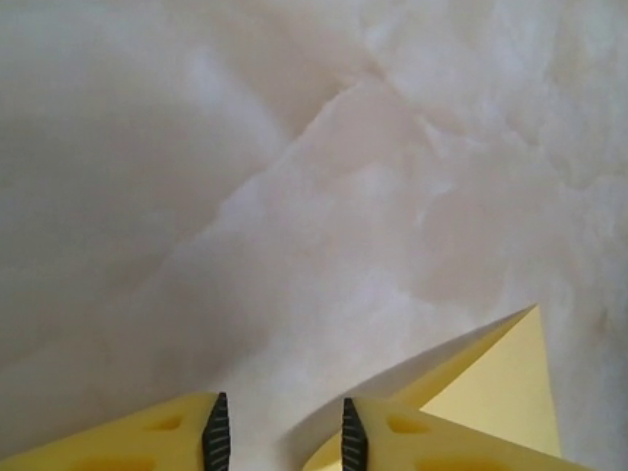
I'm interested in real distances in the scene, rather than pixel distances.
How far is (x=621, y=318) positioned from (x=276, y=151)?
0.159m

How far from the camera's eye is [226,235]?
104 millimetres

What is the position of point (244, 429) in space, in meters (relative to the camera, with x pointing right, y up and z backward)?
(-0.013, -0.036, -0.107)

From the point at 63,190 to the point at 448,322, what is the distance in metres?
0.099

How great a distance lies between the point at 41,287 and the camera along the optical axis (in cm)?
8.4

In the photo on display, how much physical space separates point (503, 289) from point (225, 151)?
95 mm

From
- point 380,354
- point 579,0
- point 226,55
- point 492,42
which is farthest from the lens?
point 579,0

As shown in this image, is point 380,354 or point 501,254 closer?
point 380,354

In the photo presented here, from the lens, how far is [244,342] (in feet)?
0.351

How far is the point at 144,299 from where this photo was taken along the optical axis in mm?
94

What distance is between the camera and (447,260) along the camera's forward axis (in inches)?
5.73

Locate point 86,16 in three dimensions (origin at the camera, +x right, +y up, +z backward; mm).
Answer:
(-36, 35, -87)

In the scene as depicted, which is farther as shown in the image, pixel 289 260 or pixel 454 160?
pixel 454 160

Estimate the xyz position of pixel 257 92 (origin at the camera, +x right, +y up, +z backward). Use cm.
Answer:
(-1.1, 2.8, -10.8)

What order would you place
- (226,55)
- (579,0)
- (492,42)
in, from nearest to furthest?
(226,55) → (492,42) → (579,0)

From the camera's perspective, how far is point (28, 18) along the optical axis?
82 mm

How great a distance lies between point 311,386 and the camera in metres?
0.118

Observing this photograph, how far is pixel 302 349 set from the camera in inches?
4.56

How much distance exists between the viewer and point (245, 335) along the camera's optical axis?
0.352 feet

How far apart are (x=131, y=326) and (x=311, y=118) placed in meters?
0.055

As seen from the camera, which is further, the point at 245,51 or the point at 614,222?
the point at 614,222

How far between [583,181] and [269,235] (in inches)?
5.04
